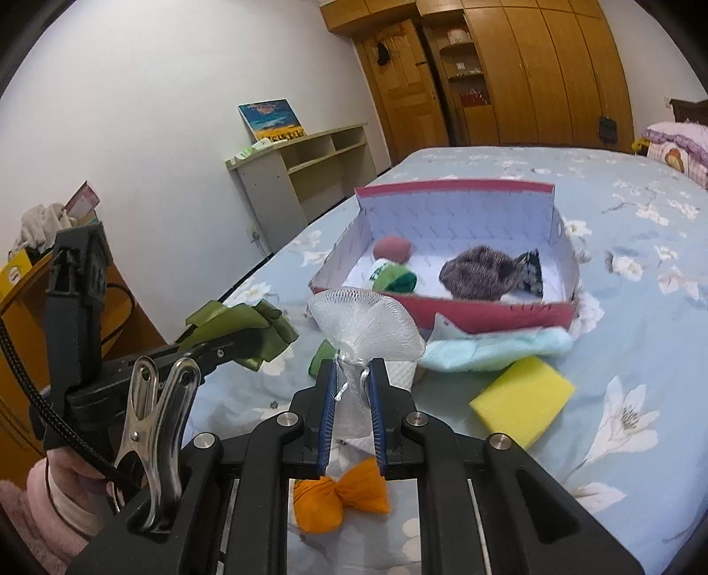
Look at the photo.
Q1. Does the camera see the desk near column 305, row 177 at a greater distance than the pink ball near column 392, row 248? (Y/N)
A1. Y

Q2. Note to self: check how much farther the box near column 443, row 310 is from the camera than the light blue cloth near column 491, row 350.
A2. Depth difference is 55 mm.

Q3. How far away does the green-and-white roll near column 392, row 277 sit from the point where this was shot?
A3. It's roughly 291 mm from the lens.

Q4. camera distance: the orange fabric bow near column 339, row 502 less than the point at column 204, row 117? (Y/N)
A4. Y

